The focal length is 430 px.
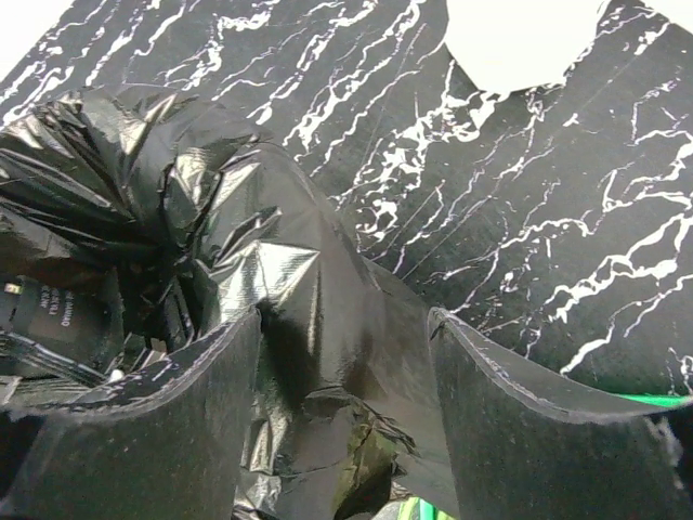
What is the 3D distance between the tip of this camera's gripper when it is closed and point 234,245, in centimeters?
5.0

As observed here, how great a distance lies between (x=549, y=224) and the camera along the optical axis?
15.73 inches

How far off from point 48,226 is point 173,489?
0.657 feet

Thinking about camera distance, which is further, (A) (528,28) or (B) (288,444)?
(A) (528,28)

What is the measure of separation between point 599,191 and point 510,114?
0.371ft

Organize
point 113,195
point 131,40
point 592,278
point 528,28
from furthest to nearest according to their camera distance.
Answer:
point 131,40 > point 592,278 > point 528,28 > point 113,195

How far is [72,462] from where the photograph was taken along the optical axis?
0.169 ft

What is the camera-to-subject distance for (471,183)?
42.1cm

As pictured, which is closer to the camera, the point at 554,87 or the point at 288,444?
the point at 288,444

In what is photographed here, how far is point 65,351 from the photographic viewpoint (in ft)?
0.595

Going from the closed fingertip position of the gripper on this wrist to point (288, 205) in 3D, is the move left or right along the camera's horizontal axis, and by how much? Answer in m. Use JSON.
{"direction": "left", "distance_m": 0.021}

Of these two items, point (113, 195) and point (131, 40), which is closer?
point (113, 195)

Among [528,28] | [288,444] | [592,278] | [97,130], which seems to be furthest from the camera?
[592,278]

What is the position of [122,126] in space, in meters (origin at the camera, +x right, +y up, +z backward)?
(-0.100, 0.061, -0.185)

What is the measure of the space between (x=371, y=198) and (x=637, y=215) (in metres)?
0.248

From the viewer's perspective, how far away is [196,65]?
0.515 m

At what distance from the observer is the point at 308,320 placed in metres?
0.143

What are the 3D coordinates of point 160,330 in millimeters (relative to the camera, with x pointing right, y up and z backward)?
(-92, -32, -205)

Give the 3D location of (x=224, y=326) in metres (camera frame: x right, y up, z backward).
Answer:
(-0.036, -0.018, -0.122)

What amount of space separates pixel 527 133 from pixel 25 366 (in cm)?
42.9

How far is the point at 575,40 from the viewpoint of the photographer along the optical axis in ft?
1.188

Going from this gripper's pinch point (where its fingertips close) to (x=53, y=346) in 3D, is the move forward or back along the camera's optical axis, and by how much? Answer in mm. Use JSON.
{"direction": "forward", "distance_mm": 30}

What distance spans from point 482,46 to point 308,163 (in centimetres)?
20.4

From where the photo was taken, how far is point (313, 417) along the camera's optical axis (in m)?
0.146

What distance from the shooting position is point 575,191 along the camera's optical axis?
0.399 m

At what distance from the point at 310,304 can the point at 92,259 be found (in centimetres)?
15.6

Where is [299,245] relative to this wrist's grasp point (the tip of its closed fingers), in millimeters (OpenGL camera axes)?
(-16, 26, -1)
